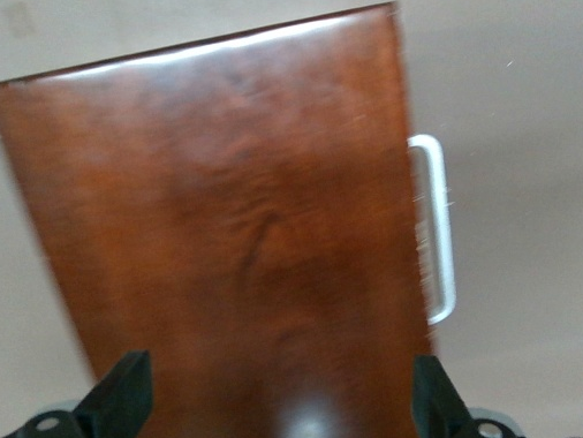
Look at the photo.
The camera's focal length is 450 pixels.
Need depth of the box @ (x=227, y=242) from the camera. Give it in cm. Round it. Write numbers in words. thirty centimetres
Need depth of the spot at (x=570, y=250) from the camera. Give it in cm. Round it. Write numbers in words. fifty-five centimetres
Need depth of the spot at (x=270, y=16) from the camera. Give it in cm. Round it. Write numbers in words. forty-six centimetres
